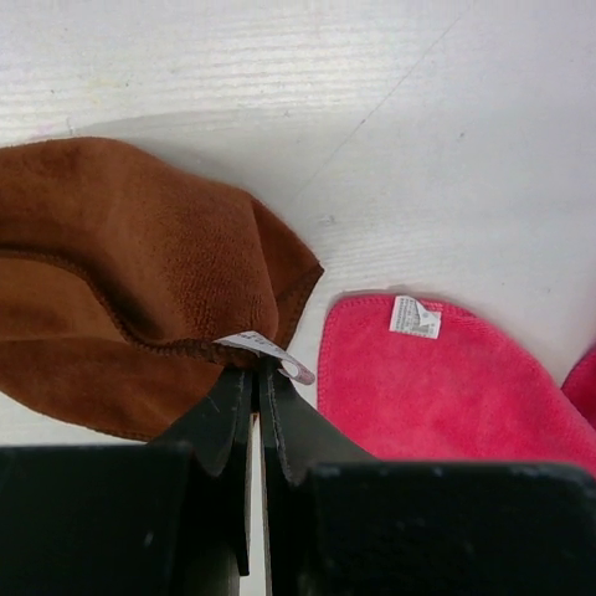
Which way, right or left, is the wrong direction to pan the camera to centre the brown towel at column 75, row 270?
right
Does the part of the brown towel at column 75, row 270 lie within pixel columns 0 to width / 2?
yes
